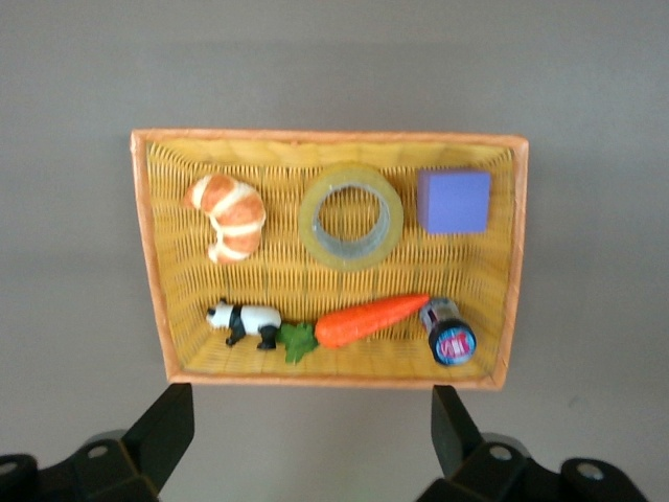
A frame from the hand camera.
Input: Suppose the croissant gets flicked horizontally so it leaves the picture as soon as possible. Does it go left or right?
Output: Left.
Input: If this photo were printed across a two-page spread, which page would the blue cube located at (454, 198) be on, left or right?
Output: Right.
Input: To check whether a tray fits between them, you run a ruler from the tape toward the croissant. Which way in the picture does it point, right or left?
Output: Left.
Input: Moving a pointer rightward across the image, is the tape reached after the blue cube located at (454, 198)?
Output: No.
